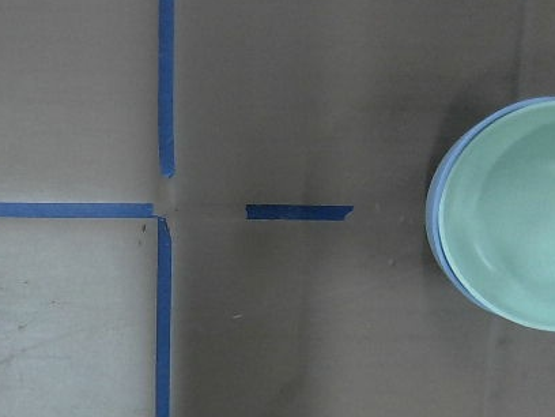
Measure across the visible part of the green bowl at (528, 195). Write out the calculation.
Real size ≈ 13.3 cm
Edge pixels: (526, 108), (526, 325)
Size in pixels = 325 - 108 = 217 px
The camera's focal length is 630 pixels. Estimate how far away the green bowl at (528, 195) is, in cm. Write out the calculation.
Depth = focal length × real size / size in pixels = 630 × 13.3 / 217 = 38.6 cm
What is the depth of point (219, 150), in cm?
42.8
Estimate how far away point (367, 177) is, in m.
0.434
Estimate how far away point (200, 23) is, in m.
0.413
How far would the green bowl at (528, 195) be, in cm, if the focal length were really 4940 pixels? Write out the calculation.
Depth = focal length × real size / size in pixels = 4940 × 13.3 / 217 = 302.8 cm
